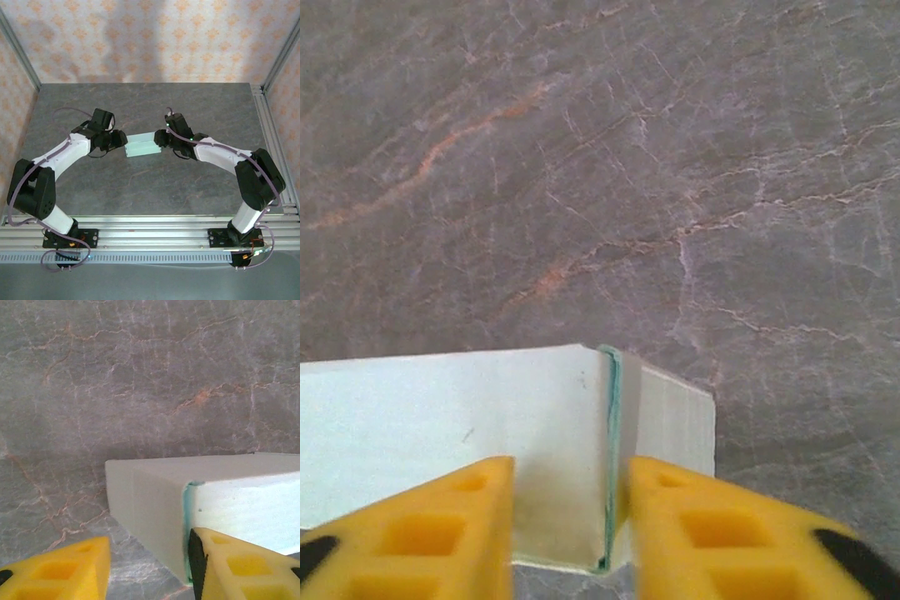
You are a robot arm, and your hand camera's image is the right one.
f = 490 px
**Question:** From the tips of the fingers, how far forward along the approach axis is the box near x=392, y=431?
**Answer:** 0.6 inches

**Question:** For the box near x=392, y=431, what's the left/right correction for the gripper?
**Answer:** Left 1.6 inches

